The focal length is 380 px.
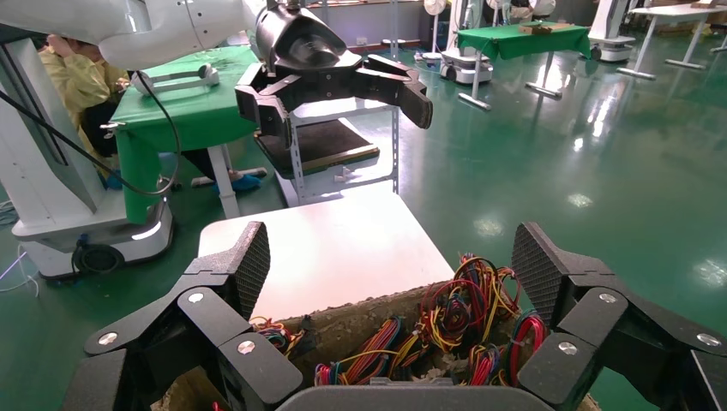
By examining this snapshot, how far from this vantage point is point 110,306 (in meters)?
1.52

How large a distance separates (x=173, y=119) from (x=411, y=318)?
1.06 m

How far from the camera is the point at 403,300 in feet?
1.44

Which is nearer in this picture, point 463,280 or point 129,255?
point 463,280

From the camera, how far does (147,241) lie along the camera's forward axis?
1684 mm

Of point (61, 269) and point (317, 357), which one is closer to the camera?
point (317, 357)

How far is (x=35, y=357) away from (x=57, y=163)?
71.5cm

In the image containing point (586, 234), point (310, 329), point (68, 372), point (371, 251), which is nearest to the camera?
point (310, 329)

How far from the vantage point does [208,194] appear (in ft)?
7.31

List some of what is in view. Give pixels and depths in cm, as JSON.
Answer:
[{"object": "cardboard box", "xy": [344, 320], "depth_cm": 42.9}]

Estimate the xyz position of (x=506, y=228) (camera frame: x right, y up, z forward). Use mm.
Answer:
(701, -93, 1866)

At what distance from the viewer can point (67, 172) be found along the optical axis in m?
1.45

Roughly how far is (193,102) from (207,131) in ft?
0.43

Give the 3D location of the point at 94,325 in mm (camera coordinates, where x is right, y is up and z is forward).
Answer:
(-1053, -452, 1437)

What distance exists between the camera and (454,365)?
386mm

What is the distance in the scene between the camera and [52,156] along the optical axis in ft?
4.60

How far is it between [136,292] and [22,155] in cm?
65.7

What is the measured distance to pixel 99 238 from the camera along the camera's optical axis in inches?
63.71
